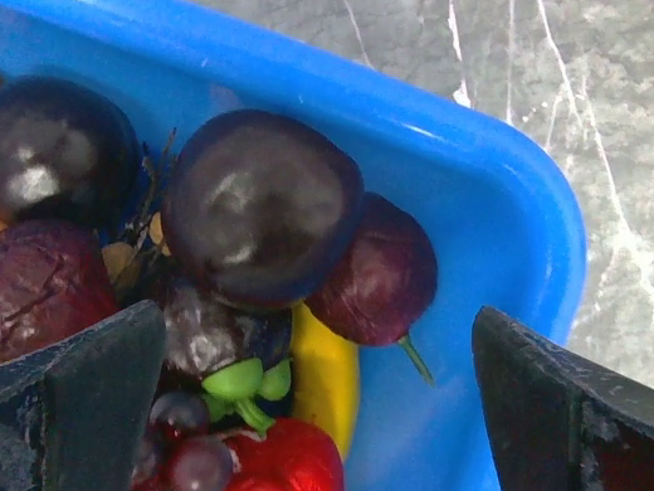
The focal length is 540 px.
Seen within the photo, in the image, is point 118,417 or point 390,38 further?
point 390,38

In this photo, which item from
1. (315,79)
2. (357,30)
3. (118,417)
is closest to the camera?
(118,417)

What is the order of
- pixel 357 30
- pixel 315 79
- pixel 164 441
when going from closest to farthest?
pixel 315 79
pixel 164 441
pixel 357 30

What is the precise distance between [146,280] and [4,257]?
55 millimetres

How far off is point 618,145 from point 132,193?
248 millimetres

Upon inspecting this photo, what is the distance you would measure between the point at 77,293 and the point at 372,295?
3.83 inches

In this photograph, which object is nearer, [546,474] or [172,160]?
[546,474]

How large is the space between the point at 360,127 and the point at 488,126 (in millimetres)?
37

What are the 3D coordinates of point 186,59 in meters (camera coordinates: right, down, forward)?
(-0.038, -0.050, 0.148)

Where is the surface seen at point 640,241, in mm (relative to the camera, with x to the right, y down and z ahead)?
(171, -2, 291)

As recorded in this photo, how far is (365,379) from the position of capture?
0.830 ft

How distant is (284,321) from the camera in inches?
8.29

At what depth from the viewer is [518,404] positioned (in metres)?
0.109

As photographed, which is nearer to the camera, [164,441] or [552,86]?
[164,441]

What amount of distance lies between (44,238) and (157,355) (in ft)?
0.193

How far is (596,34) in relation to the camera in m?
0.287

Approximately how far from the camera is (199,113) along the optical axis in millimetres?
203

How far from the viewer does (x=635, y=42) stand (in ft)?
0.948

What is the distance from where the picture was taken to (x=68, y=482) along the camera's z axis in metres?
0.097

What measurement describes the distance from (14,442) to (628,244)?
298 mm

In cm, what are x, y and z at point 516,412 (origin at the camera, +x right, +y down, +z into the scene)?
(3.9, 3.4, 11.0)

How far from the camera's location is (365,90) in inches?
5.95

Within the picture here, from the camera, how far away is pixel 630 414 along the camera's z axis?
0.075m
